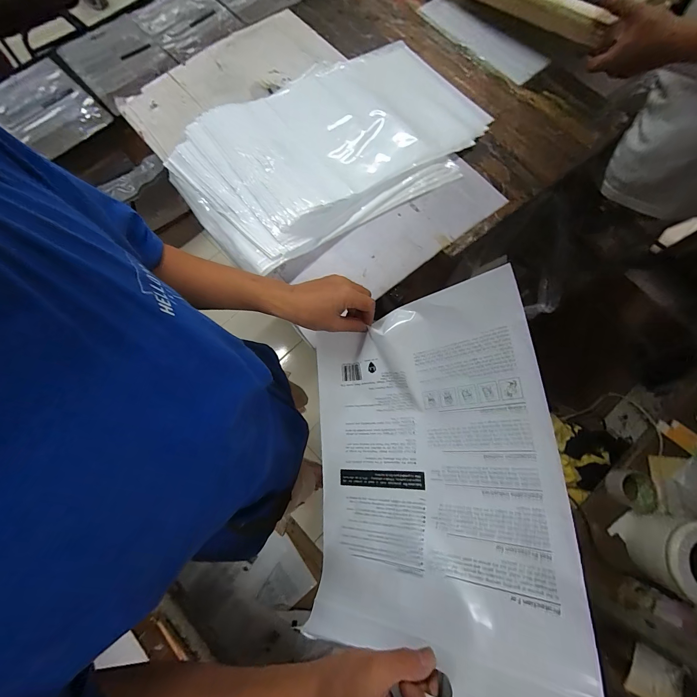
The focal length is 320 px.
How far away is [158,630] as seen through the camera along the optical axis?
49.9 centimetres

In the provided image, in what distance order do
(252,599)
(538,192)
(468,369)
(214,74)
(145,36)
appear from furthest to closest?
(145,36) → (252,599) → (214,74) → (538,192) → (468,369)

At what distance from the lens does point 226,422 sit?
0.29 m

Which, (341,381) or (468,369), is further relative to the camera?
(341,381)

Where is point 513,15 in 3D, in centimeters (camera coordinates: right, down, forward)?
(36.0, -72.7, 69.0)

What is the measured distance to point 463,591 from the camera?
0.32m

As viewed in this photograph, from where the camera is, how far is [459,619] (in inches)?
12.10

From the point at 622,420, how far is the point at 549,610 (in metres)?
1.41

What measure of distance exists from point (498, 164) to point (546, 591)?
0.71m

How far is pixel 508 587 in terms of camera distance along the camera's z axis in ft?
0.98

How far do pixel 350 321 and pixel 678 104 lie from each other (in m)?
0.78

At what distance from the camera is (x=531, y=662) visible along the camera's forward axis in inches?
10.35

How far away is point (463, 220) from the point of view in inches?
23.09

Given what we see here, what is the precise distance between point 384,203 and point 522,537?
0.54 m

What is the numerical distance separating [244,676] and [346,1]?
1.29 metres

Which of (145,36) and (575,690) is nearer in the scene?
(575,690)

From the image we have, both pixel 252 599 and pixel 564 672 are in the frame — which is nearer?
pixel 564 672

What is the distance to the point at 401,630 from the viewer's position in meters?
0.34

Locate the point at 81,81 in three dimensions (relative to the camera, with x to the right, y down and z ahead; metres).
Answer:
(-1.026, -1.028, 1.214)

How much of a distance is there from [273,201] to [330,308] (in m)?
0.26

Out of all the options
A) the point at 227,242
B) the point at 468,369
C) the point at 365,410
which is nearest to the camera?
the point at 468,369

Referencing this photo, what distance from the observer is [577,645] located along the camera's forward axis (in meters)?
0.25

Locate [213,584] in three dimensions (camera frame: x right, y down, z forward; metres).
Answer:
(-0.445, 0.776, 1.036)
